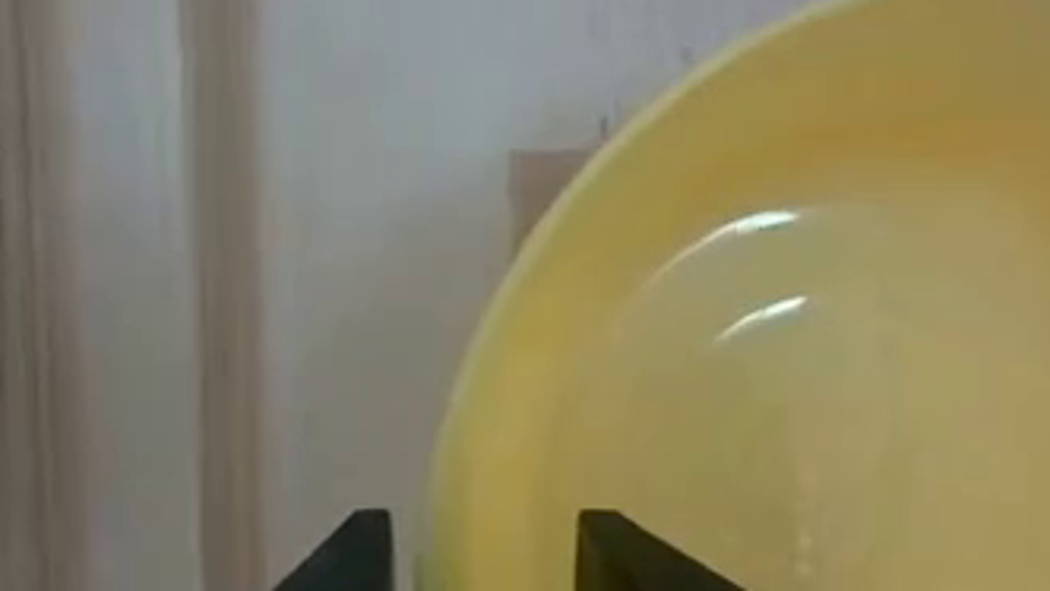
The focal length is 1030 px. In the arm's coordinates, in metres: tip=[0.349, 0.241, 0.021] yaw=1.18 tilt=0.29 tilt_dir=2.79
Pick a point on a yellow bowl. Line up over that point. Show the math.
Yellow bowl: at (940, 317)
Spot straight below the gripper: (486, 543)
Gap right in the picture ≈ 0.062 m
Gap up in the picture ≈ 0.023 m
Picture right, in the arm's axes = (cos(yaw), sin(yaw)) = (cos(1.18), sin(1.18)) = (0.381, 0.925)
Picture up, in the arm's axes = (-sin(yaw), cos(yaw)) = (-0.925, 0.381)
Move = gap right × picture right + gap up × picture up = 0.062 × (0.381, 0.925) + 0.023 × (-0.925, 0.381) = (0.002, 0.066) m
New position = tip + move = (0.349, 0.241) + (0.002, 0.066) = (0.351, 0.307) m
Length of the move = √(0.002² + 0.066²) = 0.066 m
Lined up before the move (within 0.02 m)? 0.066 ≥ 0.02, so no
